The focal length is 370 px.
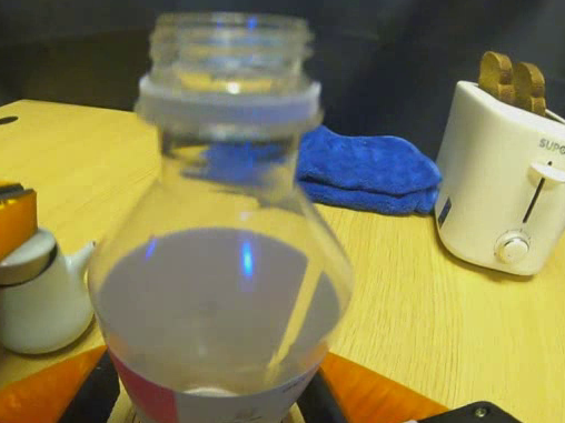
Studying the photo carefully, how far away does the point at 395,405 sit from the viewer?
9.4cm

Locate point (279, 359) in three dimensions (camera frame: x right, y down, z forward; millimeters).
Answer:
(1, 37, 73)

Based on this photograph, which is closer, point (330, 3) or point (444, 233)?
point (444, 233)

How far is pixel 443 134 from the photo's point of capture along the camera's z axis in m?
0.454

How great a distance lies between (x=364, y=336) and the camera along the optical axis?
226mm

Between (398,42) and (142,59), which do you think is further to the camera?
(142,59)

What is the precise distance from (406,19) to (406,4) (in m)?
0.024

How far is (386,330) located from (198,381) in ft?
0.643

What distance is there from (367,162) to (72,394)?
38.4 centimetres

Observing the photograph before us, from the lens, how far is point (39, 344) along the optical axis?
0.160m

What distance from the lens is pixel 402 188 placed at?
361 millimetres

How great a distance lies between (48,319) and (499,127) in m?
0.344

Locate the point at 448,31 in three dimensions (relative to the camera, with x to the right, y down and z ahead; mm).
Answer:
(237, -260, 378)

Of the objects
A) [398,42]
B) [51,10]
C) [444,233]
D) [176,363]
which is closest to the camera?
[176,363]

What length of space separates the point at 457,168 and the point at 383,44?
22.8cm

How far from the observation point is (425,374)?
199 millimetres

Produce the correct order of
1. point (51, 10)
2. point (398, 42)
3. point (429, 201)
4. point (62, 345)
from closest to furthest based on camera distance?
point (62, 345) → point (429, 201) → point (398, 42) → point (51, 10)

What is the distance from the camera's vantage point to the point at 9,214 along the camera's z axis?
13.1 centimetres

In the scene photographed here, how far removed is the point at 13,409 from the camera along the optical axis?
0.223ft

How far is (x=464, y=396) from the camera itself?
181mm

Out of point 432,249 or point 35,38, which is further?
point 35,38

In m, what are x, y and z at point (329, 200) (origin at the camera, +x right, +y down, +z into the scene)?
(0.050, -0.013, 0.368)

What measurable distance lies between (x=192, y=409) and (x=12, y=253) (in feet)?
0.448
